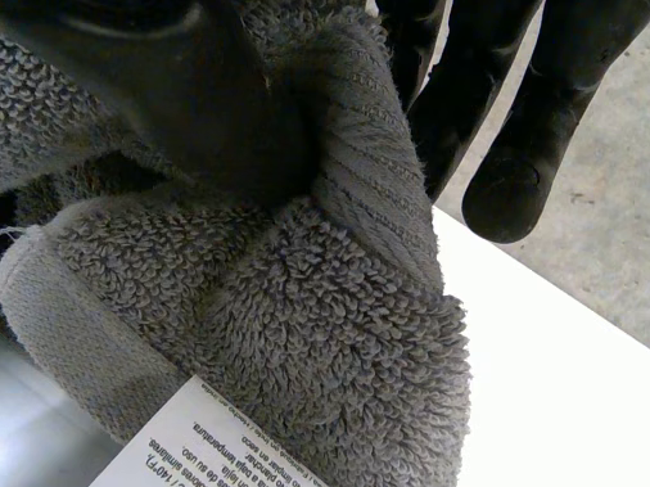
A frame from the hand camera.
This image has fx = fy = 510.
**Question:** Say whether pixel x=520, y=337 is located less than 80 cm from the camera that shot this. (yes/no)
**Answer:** yes

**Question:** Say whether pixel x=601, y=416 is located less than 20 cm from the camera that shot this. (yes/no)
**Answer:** no

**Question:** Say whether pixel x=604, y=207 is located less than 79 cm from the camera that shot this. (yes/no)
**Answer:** yes

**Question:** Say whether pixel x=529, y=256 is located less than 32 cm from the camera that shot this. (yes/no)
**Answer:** no

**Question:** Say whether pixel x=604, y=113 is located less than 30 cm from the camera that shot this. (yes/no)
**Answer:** no

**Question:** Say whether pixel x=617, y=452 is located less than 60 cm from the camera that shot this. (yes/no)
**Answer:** yes

